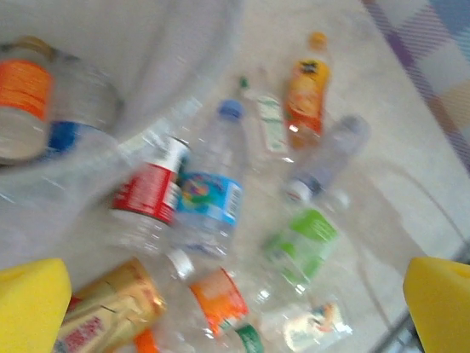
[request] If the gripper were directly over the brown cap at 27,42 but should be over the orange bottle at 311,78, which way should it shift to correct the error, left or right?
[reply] right
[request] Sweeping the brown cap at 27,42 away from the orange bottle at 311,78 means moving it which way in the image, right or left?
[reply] left
